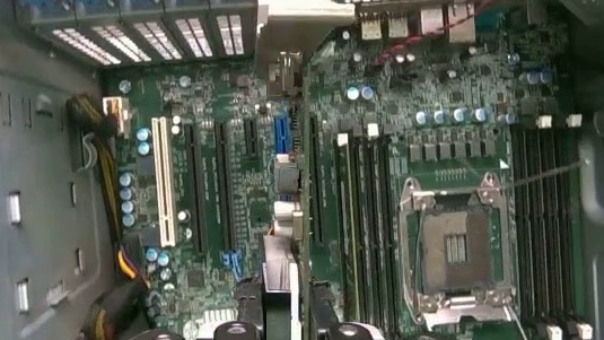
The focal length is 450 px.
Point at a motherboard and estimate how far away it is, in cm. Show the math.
Position in the image: (434, 145)
Edge pixels: (122, 209), (577, 197)
Size in pixels = √((577 − 122)² + (209 − 197)²) = 455 px
True size ≈ 31.5 cm
Depth = focal length × true size ÷ size in pixels = 450 × 31.5 ÷ 455 = 31.2 cm
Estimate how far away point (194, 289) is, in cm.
30.7
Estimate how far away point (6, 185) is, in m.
0.185
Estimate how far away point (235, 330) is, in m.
0.108
